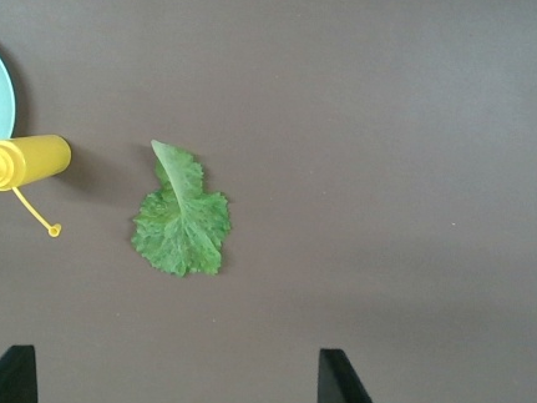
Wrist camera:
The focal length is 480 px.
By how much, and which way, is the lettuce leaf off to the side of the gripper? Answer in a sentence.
With respect to the gripper tips, the lateral displacement of the lettuce leaf is 2.3 centimetres left.
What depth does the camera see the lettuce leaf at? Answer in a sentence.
The camera is separated from the lettuce leaf by 56.6 centimetres.
